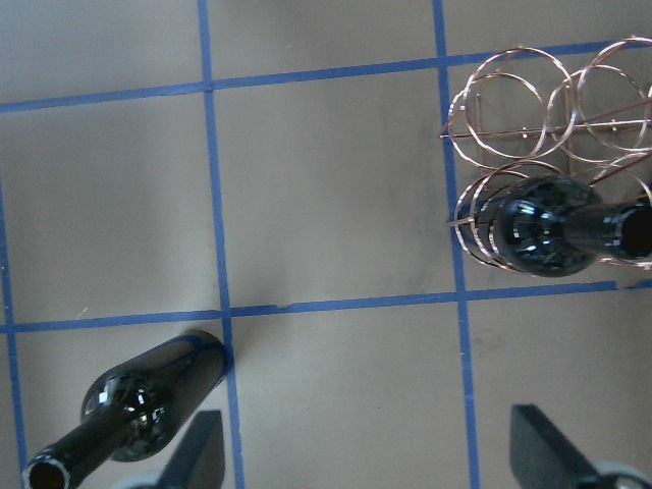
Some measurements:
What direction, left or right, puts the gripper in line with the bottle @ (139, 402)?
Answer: left
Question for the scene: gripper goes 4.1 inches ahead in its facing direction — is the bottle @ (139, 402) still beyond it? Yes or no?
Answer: yes
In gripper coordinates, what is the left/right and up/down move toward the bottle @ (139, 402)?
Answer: 5.8 inches left, 2.7 inches down
